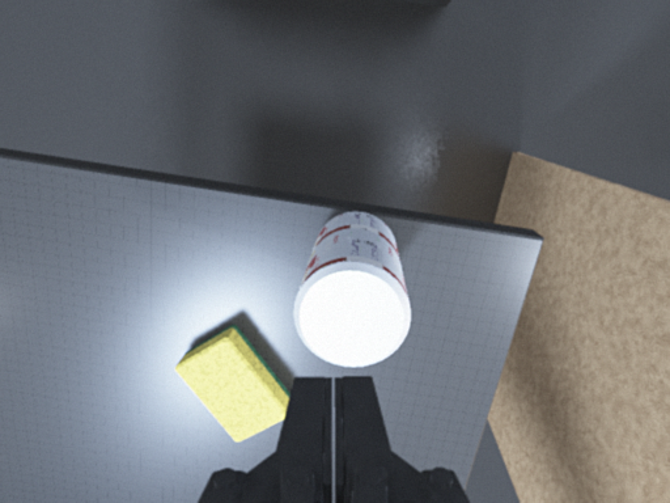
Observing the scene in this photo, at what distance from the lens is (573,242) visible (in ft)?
2.704

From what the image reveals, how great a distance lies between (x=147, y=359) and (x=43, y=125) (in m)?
1.205

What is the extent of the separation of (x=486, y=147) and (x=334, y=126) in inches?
16.96

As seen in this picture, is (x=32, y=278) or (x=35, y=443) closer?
(x=32, y=278)

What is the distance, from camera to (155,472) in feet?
1.477

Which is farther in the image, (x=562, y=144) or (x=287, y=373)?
(x=562, y=144)

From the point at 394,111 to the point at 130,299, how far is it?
3.237ft

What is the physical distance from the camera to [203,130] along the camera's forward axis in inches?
49.34

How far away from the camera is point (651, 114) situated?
1.164 meters

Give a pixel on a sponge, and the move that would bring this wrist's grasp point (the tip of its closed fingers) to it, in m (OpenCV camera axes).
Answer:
(234, 383), offset (-0.086, 0.068, 0.245)

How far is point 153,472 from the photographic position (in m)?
0.450

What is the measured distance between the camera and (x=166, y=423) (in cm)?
42.8

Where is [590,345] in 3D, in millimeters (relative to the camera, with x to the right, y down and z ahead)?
(426, 156, 722)

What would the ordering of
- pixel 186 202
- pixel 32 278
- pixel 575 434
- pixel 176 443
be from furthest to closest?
pixel 575 434, pixel 176 443, pixel 32 278, pixel 186 202

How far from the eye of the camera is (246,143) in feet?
4.125

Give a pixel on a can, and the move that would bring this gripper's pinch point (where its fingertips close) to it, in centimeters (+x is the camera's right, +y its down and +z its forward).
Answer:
(353, 292), offset (1.1, -2.4, 10.5)

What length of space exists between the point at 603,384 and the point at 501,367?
409mm

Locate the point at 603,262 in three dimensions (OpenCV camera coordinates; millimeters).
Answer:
(447, 18, 721)

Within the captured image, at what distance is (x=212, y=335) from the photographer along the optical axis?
1.288 feet
